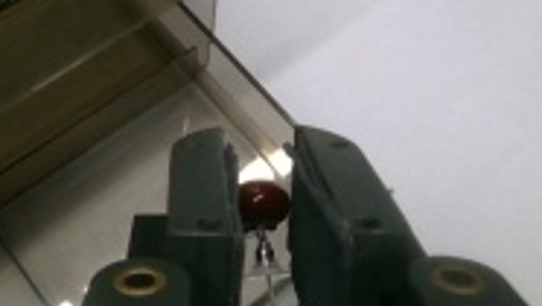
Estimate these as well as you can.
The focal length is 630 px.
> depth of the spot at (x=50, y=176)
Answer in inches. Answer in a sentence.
The estimated depth of the spot at (x=50, y=176) from the camera is 6.8 inches.
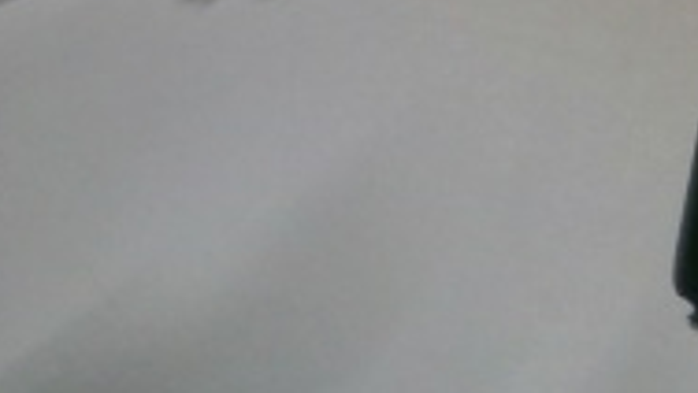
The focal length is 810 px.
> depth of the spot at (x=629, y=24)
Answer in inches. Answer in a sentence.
The estimated depth of the spot at (x=629, y=24) from the camera is 8.6 inches.
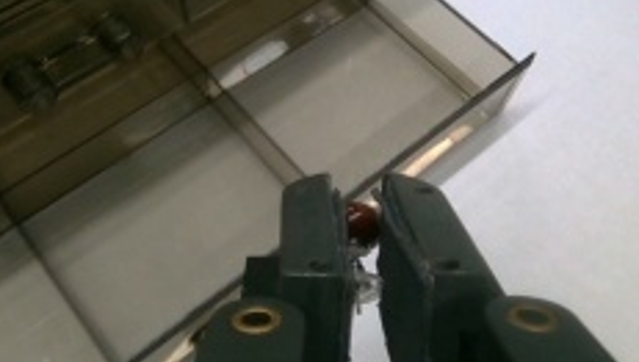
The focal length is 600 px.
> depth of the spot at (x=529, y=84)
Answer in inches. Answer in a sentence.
The estimated depth of the spot at (x=529, y=84) from the camera is 8.7 inches.
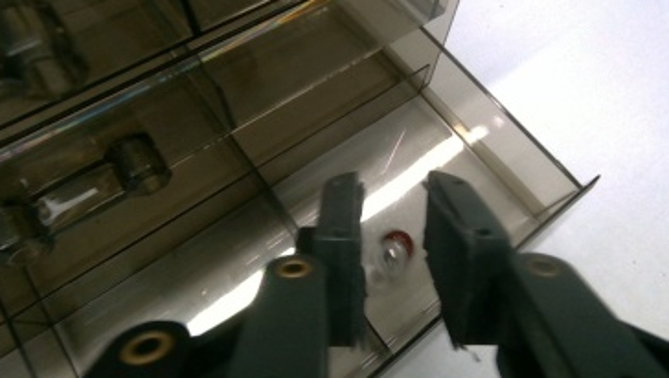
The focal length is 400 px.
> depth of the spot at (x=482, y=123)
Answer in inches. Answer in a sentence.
The estimated depth of the spot at (x=482, y=123) from the camera is 5.5 inches.
